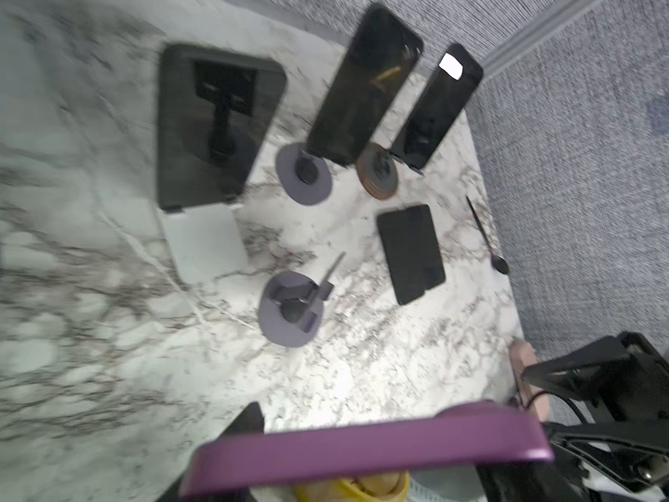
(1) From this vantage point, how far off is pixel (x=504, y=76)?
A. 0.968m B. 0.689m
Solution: B
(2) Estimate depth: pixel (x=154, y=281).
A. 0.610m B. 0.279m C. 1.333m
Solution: B
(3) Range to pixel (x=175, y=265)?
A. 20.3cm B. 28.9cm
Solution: B
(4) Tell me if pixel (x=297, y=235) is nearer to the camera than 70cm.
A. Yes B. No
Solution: A
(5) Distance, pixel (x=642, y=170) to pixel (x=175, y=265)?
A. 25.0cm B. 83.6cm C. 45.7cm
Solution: B
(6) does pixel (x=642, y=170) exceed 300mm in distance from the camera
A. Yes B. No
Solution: A
